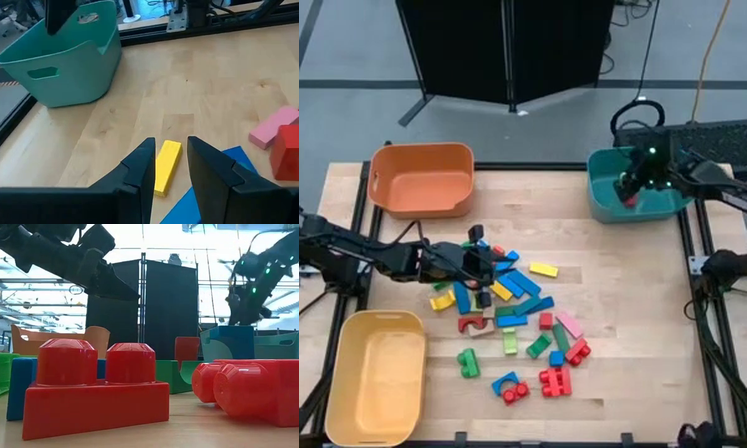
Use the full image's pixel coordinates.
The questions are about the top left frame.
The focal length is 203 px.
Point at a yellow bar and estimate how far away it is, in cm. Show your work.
Position in the image: (168, 164)
Opposite edges: (154, 195), (174, 141)
Apparent size = √((174 − 154)² + (195 − 141)²) = 58 px
Actual size ≈ 7.4 cm
Depth = focal length × actual size ÷ apparent size = 203 × 7.4 ÷ 58 = 25.9 cm
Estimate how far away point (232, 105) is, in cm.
32.2
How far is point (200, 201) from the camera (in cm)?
9.3
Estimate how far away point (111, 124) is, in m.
0.35
